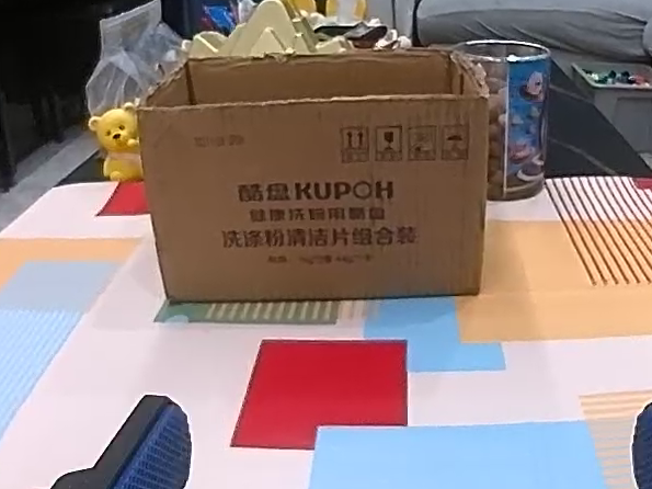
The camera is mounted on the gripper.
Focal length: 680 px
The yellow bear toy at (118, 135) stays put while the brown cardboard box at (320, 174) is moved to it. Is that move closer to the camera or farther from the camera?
farther
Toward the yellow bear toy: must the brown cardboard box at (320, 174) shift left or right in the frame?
left
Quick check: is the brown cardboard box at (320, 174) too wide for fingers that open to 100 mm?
yes
